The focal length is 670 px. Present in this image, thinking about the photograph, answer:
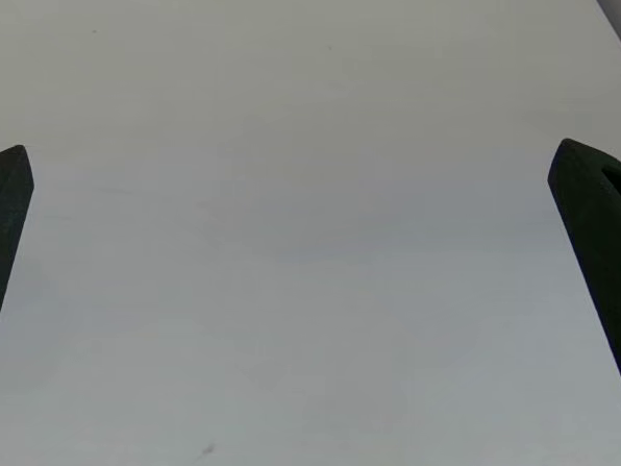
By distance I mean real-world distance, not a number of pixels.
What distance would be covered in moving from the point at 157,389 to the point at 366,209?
0.564ft

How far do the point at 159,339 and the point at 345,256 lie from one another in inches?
4.67

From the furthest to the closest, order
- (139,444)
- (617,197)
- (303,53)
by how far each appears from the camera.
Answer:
(303,53), (139,444), (617,197)

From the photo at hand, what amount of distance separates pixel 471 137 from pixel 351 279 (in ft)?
0.512

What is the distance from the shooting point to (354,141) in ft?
1.532

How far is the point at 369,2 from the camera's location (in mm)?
581

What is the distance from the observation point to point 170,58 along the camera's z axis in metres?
0.509

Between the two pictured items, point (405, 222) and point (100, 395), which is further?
point (405, 222)

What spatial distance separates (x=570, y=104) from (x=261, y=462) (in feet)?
1.155

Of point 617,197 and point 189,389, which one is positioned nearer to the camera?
point 617,197

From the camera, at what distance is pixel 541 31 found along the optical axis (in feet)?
1.881

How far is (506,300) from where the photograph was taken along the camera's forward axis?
394 mm

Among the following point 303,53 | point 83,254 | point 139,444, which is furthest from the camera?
point 303,53

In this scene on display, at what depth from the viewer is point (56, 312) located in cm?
35.7

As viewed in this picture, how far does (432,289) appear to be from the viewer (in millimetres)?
394

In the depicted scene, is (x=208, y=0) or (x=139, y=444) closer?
(x=139, y=444)

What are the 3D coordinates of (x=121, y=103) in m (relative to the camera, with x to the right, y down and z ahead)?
(-0.137, -0.094, 0.470)

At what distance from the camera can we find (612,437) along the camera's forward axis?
34.9cm

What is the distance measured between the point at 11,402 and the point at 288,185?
0.685 feet

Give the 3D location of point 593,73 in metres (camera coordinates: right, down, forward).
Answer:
(0.216, -0.124, 0.542)

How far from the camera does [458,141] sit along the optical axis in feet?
1.564

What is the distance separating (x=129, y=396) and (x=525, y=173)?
292 mm

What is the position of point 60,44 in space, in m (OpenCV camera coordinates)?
(-0.199, -0.150, 0.509)
